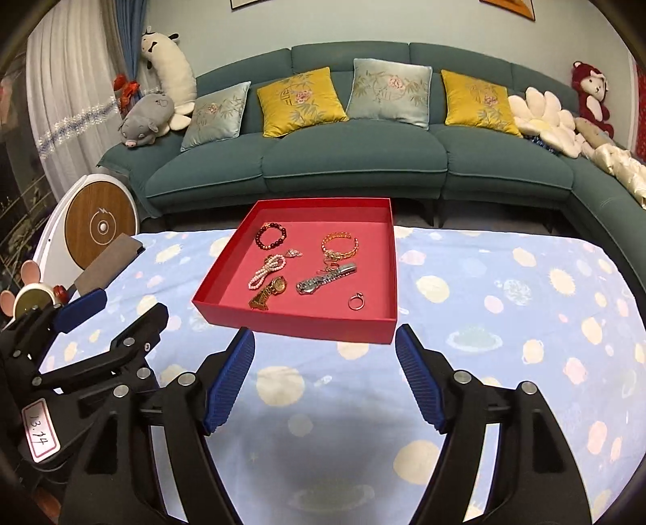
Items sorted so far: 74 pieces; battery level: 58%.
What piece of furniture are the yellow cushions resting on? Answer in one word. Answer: Sofa
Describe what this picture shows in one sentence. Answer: A black gripper with blue pads reaches over a patterned light blue surface where a red tray holds several pieces of jewellery, with a green sofa, cushions and plush toys behind.
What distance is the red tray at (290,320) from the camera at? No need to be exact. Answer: around 25 cm
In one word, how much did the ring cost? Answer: Unknown
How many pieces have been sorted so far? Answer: 74 pieces have been sorted so far.
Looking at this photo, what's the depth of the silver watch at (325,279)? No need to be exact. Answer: around 34 cm
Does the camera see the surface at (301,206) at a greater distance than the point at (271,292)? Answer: yep
